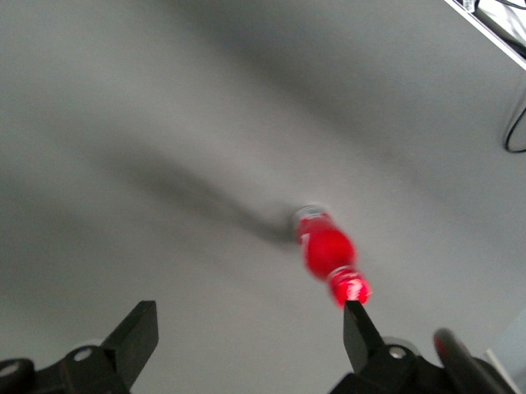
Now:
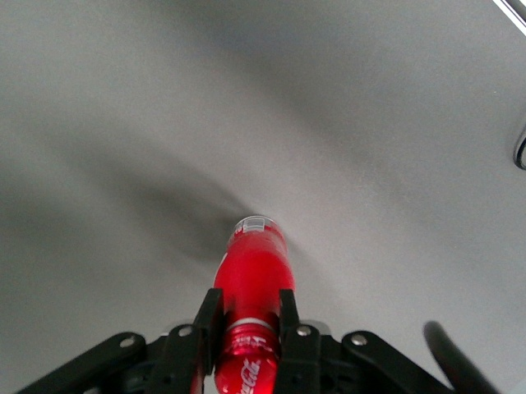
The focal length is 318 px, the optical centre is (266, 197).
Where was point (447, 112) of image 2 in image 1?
[446, 117]
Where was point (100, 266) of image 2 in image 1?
[201, 252]
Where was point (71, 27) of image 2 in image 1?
[172, 85]
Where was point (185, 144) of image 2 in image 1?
[256, 160]
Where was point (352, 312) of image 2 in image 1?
[385, 271]
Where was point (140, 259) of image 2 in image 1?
[229, 245]
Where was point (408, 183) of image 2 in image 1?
[420, 172]
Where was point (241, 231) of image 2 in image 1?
[305, 218]
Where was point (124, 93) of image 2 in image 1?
[211, 128]
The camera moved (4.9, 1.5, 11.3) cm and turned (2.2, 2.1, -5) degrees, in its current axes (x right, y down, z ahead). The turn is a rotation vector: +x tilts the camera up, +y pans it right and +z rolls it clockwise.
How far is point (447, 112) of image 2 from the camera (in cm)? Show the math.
Match in image 1: (446, 117)
Lens distortion: small
With the camera's turn undone = (446, 117) rotated by (-2.2, -2.1, 5) degrees = (435, 146)
Shift in y = 146 − 112 = 34 px
Pixels from centre = 146 − 197 = -51 px
Depth = (focal length × move down − pixels from centre × move ahead) / shift = (318 × 1.5 − (-51) × 11.3) / 34 = (477 − (-576.3)) / 34 = 1053.3 / 34 = 31.0 cm
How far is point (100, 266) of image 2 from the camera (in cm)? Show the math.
Match in image 1: (201, 252)
Lens distortion: small
With the camera's turn undone = (201, 252) rotated by (-2.2, -2.1, 5) degrees = (183, 259)
Shift in x = 183 − 100 = 83 px
Pixels from centre = 183 − 266 = -83 px
Depth = (focal length × move right − pixels from centre × move ahead) / shift = (318 × 4.9 − (-83) × 11.3) / 83 = (1558.2 − (-937.9)) / 83 = 2496.1 / 83 = 30.1 cm
